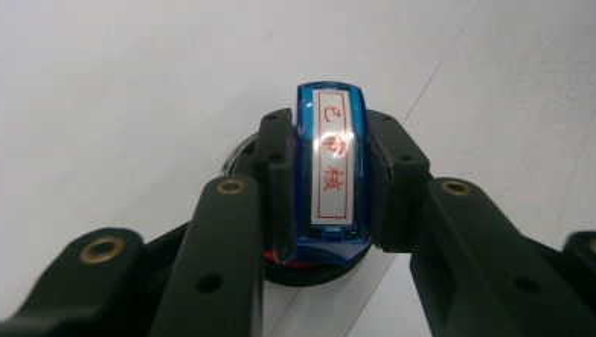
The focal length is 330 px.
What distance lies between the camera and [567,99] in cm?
19.3

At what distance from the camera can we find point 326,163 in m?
0.096

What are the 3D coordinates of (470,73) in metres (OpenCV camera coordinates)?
(0.100, -0.055, 0.191)

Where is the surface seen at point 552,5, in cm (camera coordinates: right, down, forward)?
(17.5, -11.2, 22.4)

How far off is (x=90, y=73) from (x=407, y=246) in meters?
0.160

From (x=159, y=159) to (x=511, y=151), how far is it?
0.582 ft

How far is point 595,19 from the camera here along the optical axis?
224 millimetres

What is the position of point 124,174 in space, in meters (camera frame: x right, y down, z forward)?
(-0.075, 0.003, 0.143)

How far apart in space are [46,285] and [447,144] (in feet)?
0.555

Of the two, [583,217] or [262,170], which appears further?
[583,217]

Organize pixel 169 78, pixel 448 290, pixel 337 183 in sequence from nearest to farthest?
pixel 448 290
pixel 337 183
pixel 169 78

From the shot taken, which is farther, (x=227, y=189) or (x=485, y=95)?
(x=485, y=95)

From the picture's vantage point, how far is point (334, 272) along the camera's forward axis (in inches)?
5.10

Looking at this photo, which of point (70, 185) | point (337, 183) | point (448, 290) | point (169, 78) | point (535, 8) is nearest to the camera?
point (448, 290)

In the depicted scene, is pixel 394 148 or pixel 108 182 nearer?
pixel 394 148

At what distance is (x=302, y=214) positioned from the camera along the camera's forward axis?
9.6 cm

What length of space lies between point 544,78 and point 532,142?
0.050 meters

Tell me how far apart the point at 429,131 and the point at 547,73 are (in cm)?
9.7

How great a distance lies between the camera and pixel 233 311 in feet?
0.162

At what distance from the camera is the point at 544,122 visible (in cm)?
18.4

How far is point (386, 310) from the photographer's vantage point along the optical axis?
5.34 inches

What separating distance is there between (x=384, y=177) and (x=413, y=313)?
0.267 feet

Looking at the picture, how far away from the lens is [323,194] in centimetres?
9.5
